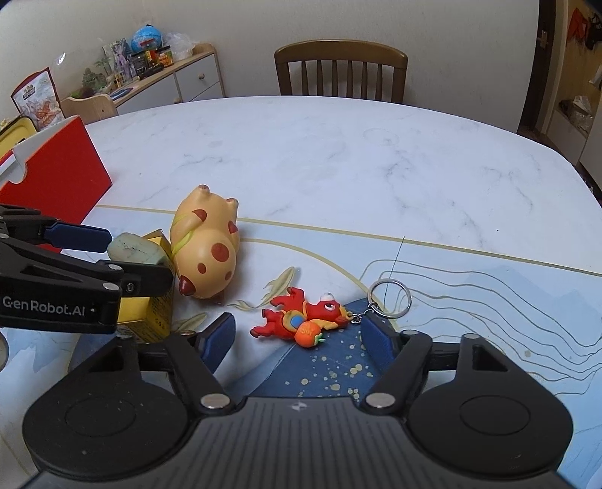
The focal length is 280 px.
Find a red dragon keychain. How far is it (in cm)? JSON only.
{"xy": [300, 321], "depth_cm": 15.5}
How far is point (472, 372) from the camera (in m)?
0.061
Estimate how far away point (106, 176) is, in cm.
29.1
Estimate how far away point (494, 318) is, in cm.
15.4
